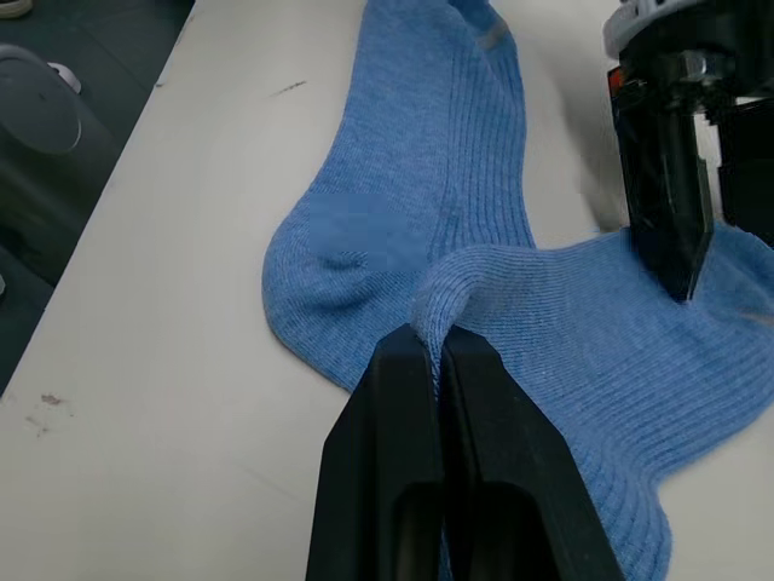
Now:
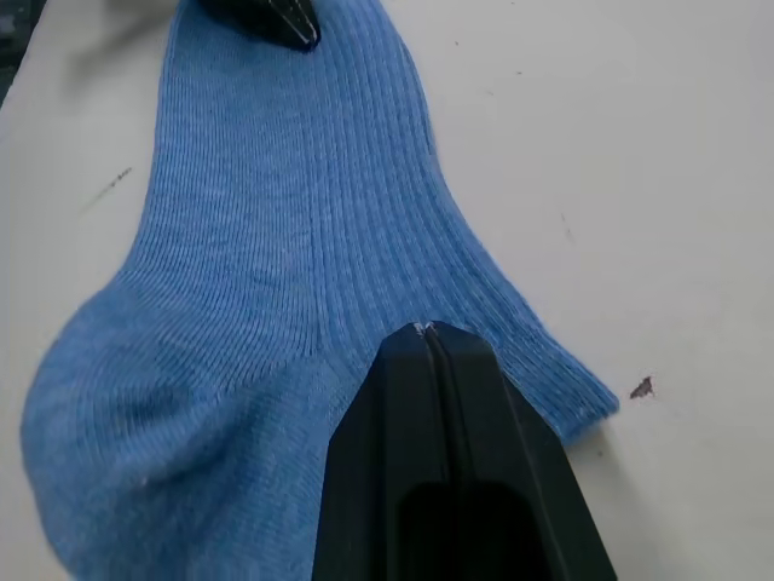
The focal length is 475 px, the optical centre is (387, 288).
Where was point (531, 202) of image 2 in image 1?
[574, 233]
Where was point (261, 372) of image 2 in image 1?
[384, 268]
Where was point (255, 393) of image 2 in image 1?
[381, 279]
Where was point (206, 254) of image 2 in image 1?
[354, 175]
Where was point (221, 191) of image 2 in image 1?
[371, 134]
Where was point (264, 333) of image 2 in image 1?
[387, 244]
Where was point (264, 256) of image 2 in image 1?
[393, 193]
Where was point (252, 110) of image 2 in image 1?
[402, 82]
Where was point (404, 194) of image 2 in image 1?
[498, 192]
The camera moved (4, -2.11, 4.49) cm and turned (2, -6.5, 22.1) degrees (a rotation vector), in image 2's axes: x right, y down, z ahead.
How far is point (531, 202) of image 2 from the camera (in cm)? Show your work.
Match in image 1: (574, 233)
Lens distortion: small
Without the rotation = (574, 233) rotated by (-2, 6.5, -22.1) degrees = (603, 167)
Disparity in x = 603 - 531 = 72 px
Pixels from centre = 603 - 387 = 216 px
Depth = (focal length * move right - pixels from centre * move ahead) / disparity = (475 * 4 - 216 * 4.49) / 72 = (1900 - 969.84) / 72 = 930.16 / 72 = 12.9 cm
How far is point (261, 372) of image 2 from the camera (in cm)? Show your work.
Match in image 1: (384, 268)
Lens distortion: small
Without the rotation = (384, 268) rotated by (-2, 6.5, -22.1) degrees = (433, 276)
Disparity in x = 433 - 261 = 172 px
Pixels from centre = 433 - 387 = 46 px
Depth = (focal length * move right - pixels from centre * move ahead) / disparity = (475 * 4 - 46 * 4.49) / 172 = (1900 - 206.54) / 172 = 1693.46 / 172 = 9.8 cm
